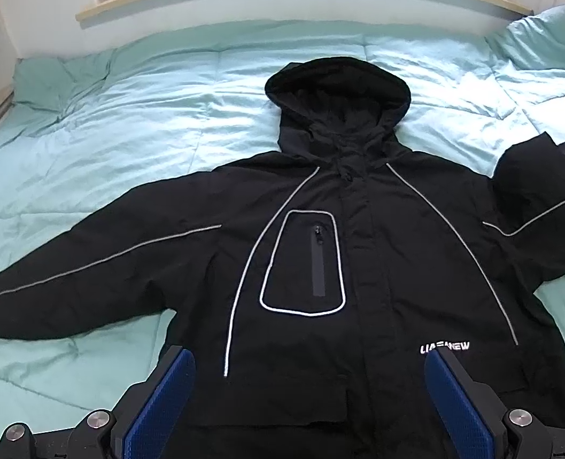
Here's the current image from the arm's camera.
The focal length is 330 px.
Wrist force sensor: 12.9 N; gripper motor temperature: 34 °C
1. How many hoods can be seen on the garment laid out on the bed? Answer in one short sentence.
There is one hood.
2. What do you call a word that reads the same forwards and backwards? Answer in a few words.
A palindrome
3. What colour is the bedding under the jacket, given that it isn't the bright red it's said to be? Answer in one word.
Mint-green
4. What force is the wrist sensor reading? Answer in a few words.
12.9 N
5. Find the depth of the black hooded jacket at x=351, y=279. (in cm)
It's about 42.6 centimeters away.
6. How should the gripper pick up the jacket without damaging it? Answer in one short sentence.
Pinch a fold of the fabric gently and lift slowly, keeping clear of the zip.
